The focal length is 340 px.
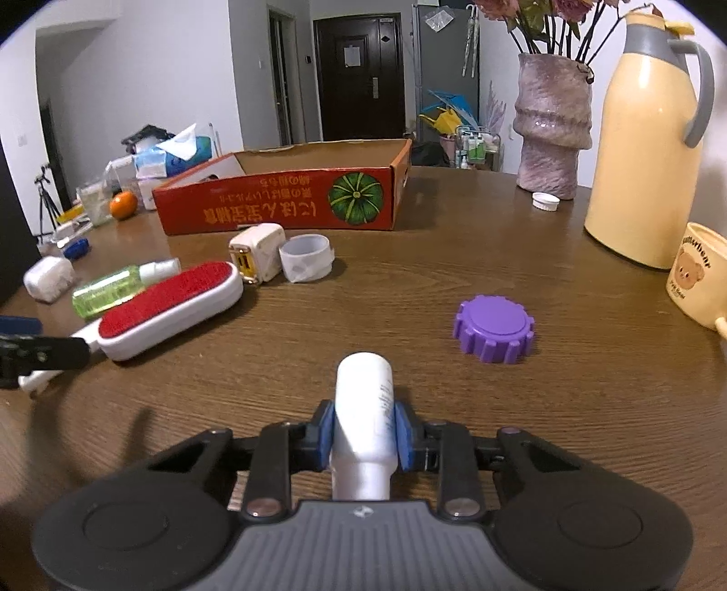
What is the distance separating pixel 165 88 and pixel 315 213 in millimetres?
3165

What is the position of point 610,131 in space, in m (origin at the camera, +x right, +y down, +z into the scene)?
(0.282, -0.227, 0.260)

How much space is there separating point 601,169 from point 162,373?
49.0cm

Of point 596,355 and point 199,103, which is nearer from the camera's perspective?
point 596,355

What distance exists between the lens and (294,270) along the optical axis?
273mm

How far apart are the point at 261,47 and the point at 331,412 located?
3.667 meters

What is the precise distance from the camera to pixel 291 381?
196 millimetres

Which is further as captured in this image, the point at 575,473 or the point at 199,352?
the point at 199,352

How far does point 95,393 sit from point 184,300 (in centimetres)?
10.3

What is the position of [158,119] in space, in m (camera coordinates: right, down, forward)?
(-1.914, -1.940, 2.248)

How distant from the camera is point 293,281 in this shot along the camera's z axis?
0.919 ft

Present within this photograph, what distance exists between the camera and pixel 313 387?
0.192 metres

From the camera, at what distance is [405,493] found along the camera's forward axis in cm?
13.5

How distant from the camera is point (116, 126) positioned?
226.5 cm

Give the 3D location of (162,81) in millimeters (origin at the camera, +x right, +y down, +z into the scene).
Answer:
(-1812, -2216, 2005)

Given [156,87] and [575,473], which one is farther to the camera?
[156,87]

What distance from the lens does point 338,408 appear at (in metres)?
0.134

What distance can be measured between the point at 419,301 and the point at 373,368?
4.58 inches

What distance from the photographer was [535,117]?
39.0cm

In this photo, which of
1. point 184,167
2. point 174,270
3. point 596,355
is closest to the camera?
point 596,355

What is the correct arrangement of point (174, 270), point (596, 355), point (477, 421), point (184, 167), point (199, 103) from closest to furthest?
point (477, 421), point (596, 355), point (174, 270), point (184, 167), point (199, 103)

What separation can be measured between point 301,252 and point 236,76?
9.447ft

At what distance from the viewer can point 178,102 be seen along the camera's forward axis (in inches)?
84.69
